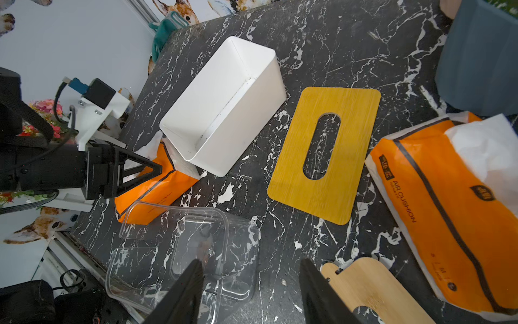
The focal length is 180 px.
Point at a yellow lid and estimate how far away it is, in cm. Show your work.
Position in the image: (325, 154)
Opposite edges: (306, 212), (340, 88)
Apparent size = sqrt((340 - 306)^2 + (212 - 88)^2) = 129 px
Actual size ≈ 20.9 cm
Distance from the camera = focal length * actual size / apparent size = 180 * 20.9 / 129 = 29.2 cm
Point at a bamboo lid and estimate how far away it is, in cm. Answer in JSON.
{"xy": [372, 282], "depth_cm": 21.3}
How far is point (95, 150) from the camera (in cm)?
25.3
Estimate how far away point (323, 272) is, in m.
0.235
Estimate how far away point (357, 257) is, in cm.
23.1
